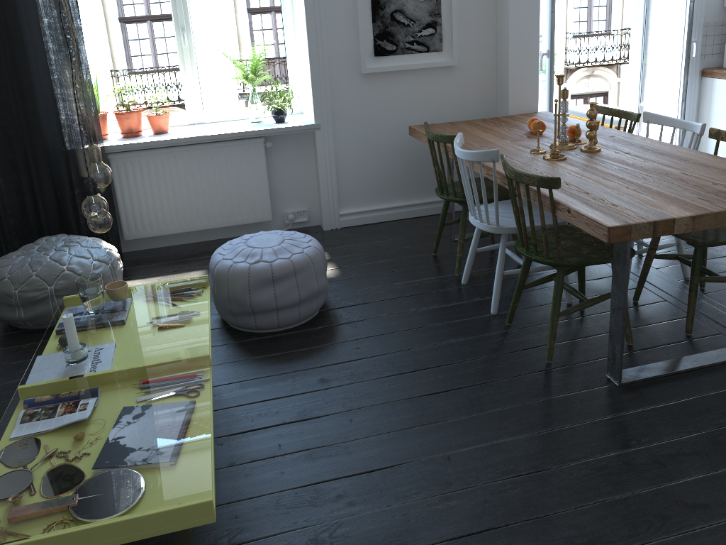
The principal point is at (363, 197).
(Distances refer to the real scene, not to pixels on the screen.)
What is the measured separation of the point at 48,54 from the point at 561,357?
3.22 meters

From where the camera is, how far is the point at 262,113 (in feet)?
14.2

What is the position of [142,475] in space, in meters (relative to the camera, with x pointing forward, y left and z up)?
(9.59, 3.39, -4.26)

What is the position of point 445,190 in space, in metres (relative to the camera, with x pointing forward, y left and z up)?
(3.53, -0.47, 0.04)

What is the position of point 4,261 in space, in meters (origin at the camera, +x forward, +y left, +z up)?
(3.29, 1.89, -0.33)

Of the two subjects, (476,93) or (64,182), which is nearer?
(64,182)

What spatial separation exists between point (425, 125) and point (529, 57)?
116 cm

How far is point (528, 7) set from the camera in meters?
4.19

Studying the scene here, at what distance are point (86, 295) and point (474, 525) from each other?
1622mm

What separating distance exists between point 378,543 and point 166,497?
8.92 metres

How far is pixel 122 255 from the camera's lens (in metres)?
4.06

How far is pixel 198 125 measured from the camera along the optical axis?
4.45 m

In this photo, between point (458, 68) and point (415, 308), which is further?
point (458, 68)

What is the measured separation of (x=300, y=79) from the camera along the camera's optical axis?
4585mm

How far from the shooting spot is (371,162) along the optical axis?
4.42 m

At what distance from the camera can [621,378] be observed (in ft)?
8.03

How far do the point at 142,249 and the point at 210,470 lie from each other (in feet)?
21.1

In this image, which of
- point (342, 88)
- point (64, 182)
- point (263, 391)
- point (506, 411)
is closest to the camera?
point (506, 411)

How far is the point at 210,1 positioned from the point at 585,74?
446 inches

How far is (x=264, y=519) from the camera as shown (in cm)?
192

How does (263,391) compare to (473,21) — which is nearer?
(263,391)

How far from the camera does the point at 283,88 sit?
4.62 meters

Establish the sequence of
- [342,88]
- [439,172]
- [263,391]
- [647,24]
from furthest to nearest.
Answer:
[647,24] → [342,88] → [439,172] → [263,391]
